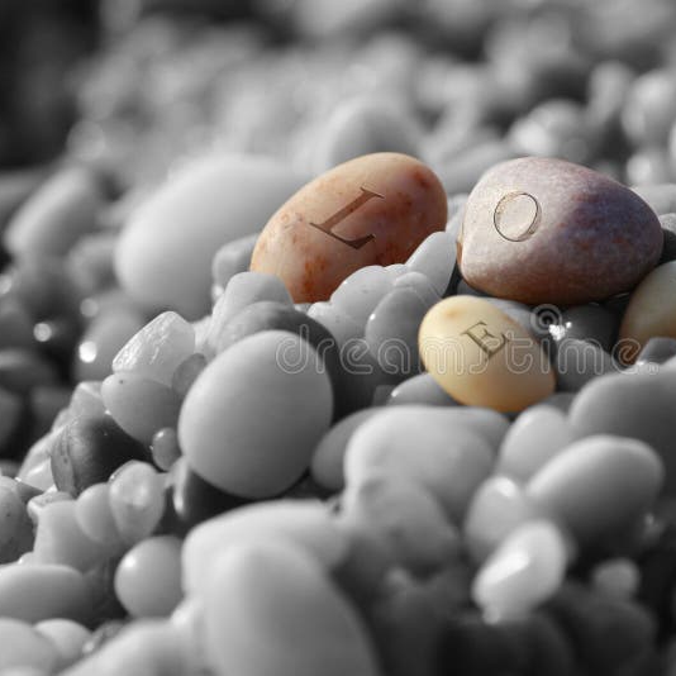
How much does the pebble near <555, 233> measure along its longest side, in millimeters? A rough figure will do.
29

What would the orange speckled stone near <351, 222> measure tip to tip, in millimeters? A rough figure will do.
31

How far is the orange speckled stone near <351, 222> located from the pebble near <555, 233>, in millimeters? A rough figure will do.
36

